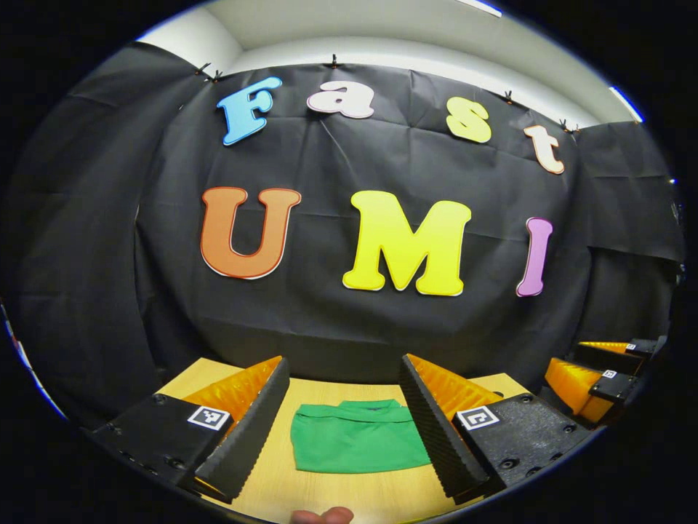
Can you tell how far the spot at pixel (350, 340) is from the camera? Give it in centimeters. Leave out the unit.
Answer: 58.7
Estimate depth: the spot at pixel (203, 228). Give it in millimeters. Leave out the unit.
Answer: 575
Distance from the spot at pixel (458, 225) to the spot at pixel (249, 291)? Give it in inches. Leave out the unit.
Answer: 23.9
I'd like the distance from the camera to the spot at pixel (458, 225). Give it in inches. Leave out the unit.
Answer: 23.1
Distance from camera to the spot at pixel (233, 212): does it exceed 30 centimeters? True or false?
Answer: true
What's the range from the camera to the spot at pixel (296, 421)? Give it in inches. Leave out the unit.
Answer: 15.6
